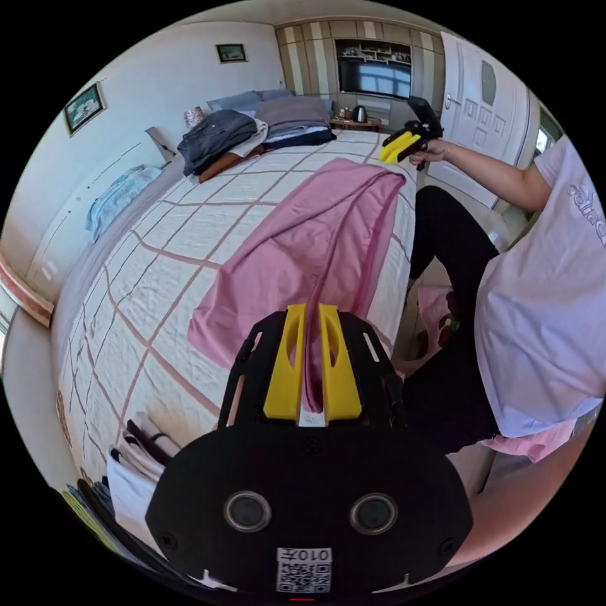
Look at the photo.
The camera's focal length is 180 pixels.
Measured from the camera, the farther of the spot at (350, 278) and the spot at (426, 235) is the spot at (426, 235).
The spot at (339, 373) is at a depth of 7.6 centimeters.
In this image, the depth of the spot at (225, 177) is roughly 52.2 centimeters.
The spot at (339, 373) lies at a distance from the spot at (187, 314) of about 29.4 centimeters.
